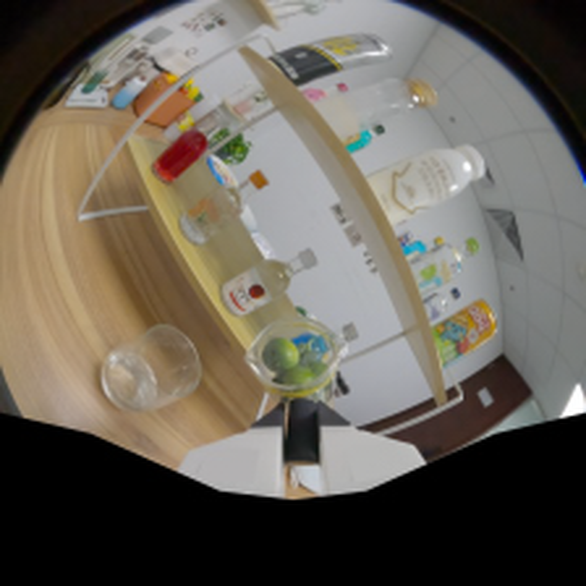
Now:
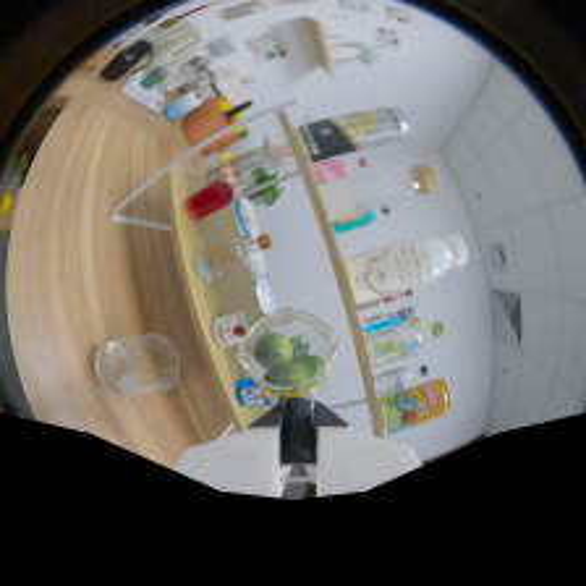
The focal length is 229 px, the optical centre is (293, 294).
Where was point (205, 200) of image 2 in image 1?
[176, 156]
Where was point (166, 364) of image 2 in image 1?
[184, 361]
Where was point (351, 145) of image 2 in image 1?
[333, 66]
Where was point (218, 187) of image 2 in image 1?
[187, 137]
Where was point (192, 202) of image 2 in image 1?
[161, 163]
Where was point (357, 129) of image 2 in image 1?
[336, 51]
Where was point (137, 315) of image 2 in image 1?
[133, 311]
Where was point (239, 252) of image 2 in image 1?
[231, 198]
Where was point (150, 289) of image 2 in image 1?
[140, 278]
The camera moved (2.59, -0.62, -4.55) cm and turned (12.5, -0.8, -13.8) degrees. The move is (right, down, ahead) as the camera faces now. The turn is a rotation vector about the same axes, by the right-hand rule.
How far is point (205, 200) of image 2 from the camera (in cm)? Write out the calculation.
In image 1: (176, 156)
Lens distortion: too large to triangulate
Depth ≈ 26.0 cm
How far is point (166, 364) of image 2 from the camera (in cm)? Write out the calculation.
In image 1: (184, 361)
Lens distortion: too large to triangulate
Depth ≈ 22.2 cm
